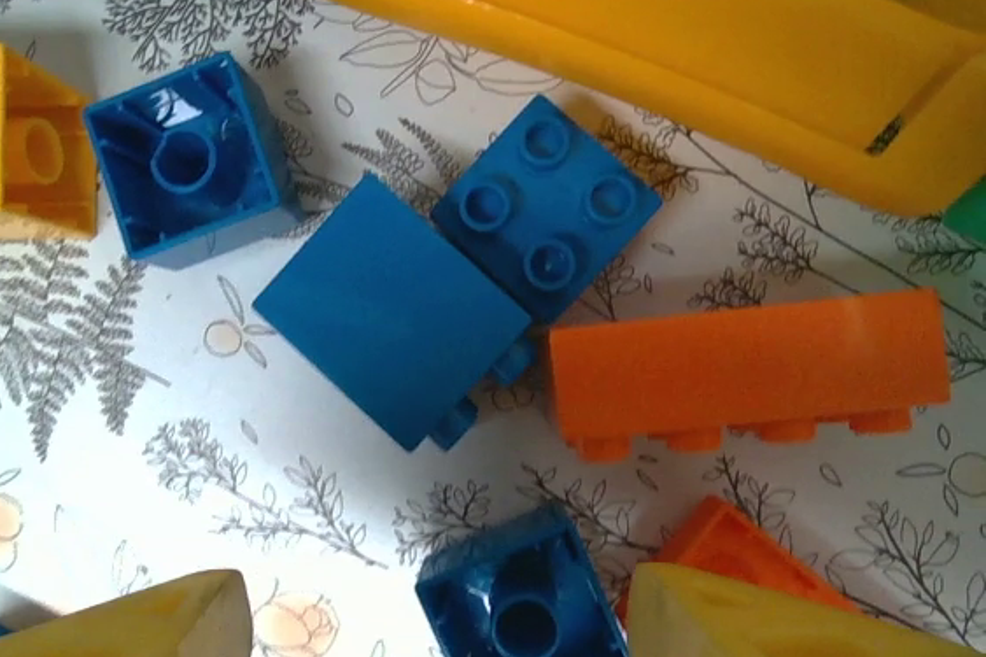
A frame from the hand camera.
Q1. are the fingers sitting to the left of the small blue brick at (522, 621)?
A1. Yes

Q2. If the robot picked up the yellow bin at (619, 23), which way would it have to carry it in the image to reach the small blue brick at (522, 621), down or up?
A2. down

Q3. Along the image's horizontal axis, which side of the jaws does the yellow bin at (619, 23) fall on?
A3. right

